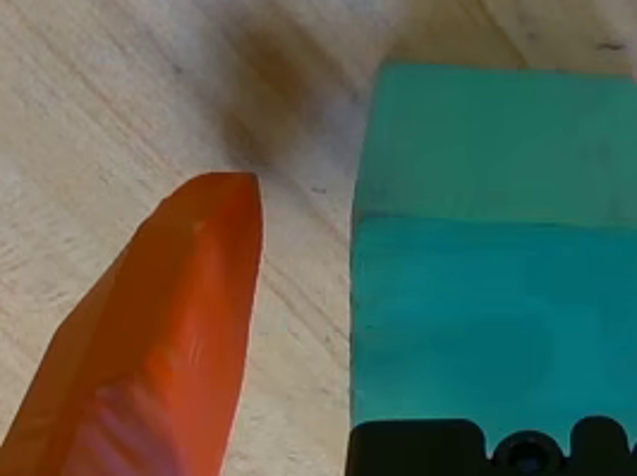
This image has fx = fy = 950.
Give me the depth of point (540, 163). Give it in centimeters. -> Around 11.5 cm.
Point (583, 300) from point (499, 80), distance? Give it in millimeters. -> Somewhere around 42 mm.
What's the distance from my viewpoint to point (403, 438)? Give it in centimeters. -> Close to 8.1 cm.
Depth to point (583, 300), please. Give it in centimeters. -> Roughly 10.9 cm from the viewpoint.
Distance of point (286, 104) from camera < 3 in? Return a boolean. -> false
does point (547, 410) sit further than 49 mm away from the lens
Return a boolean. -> true
